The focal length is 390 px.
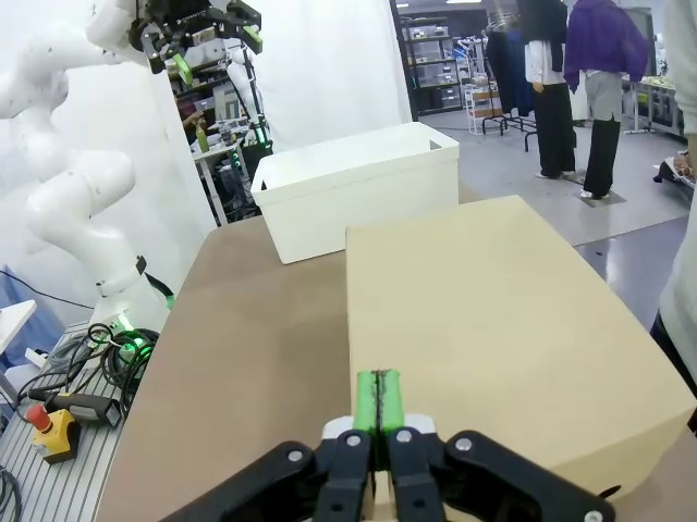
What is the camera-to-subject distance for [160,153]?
5.283 feet

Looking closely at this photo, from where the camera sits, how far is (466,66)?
5.160 m

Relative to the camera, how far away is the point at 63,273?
1.831 meters

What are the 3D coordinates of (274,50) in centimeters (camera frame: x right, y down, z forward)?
(-37.7, -114.9, 181.6)

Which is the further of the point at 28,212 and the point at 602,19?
the point at 602,19

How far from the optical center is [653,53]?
346.1 centimetres

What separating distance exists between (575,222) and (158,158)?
263.7cm

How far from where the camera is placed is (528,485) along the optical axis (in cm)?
7.7

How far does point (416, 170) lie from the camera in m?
0.615

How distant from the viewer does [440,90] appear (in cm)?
562.2

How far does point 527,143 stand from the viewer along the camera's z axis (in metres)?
4.198

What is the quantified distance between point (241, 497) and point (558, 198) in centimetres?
331.9

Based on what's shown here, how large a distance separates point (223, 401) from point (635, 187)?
360.1 cm

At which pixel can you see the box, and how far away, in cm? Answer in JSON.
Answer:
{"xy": [490, 315], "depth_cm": 28.2}

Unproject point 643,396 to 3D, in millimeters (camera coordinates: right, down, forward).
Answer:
(179, 76, 183)

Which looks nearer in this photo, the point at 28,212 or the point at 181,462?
the point at 181,462

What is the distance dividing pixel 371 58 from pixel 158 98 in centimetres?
110.4

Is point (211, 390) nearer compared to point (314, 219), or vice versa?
point (211, 390)
